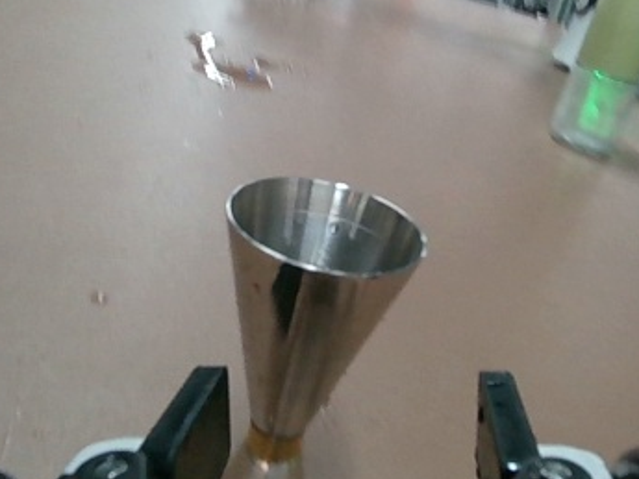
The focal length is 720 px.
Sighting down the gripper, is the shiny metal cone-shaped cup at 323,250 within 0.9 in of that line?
no
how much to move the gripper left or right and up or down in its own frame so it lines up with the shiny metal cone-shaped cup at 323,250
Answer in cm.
Move the gripper 0.7 cm left and 3.8 cm up.
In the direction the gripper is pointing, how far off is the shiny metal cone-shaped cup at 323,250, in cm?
1.3 cm more.
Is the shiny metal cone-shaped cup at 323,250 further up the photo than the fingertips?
Yes.
